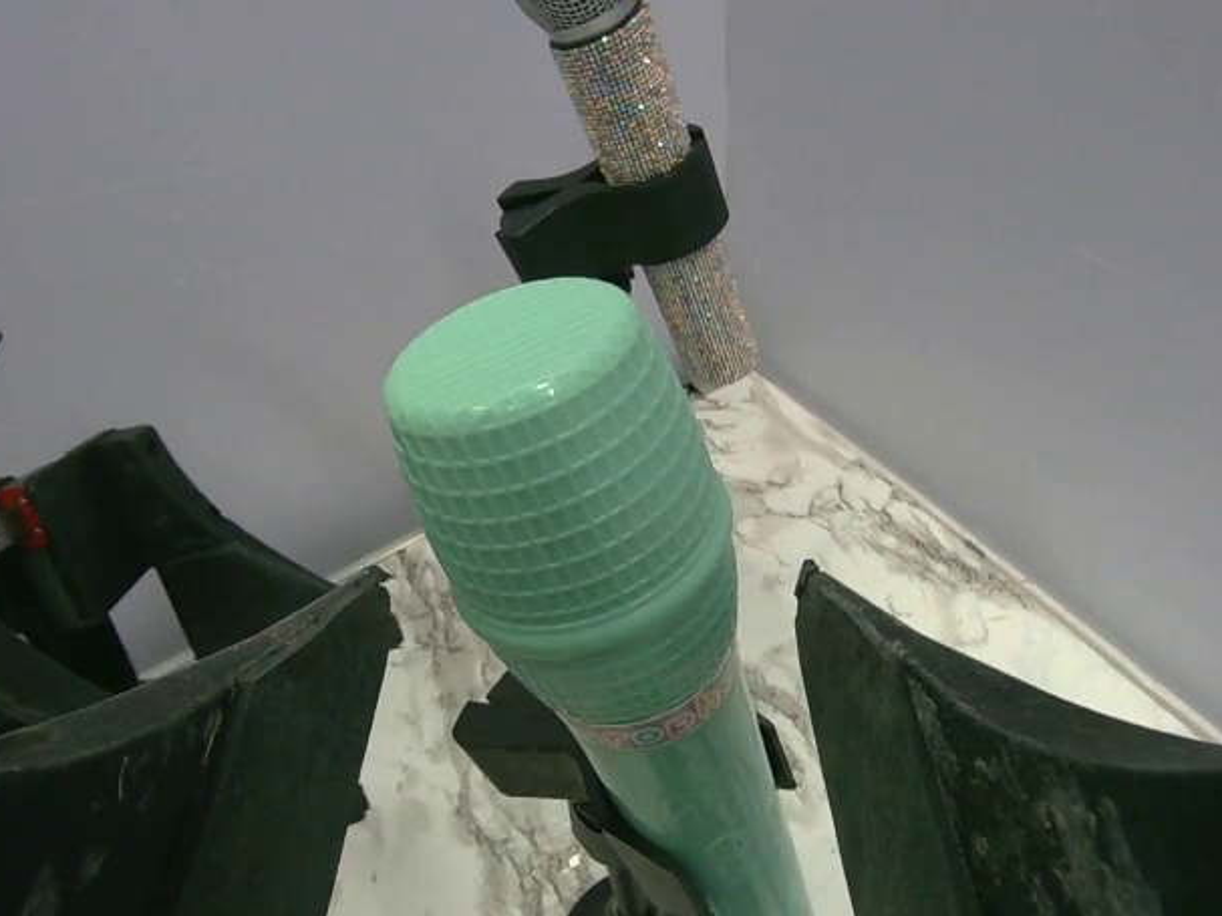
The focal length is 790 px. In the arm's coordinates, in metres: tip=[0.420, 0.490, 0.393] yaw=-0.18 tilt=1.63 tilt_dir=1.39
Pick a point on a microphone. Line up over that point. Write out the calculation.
Microphone: at (570, 494)
Going straight down, the gripper lands at: (591, 592)
Error right in the picture ~ 0.002 m
Error up in the picture ~ -0.023 m, after correcting for the viewing angle (in raw pixels, the point is above the landing spot)
Picture right, in the arm's axes = (cos(yaw), sin(yaw)) = (cos(-0.18), sin(-0.18)) = (0.984, -0.179)
Picture up, in the arm's axes = (-sin(yaw), cos(yaw)) = (0.179, 0.984)
Move = error right * picture right + error up * picture up = 0.002 * (0.984, -0.179) + (-0.023) * (0.179, 0.984) = (-0.002, -0.023) m
Goal = tip + move = (0.420, 0.490) + (-0.002, -0.023) = (0.418, 0.467) m
Length of the move = sqrt((-0.002)**2 + (-0.023)**2) = 0.023 m
Lined up before moving (within 0.02 m)? 0.023 >= 0.02, so no
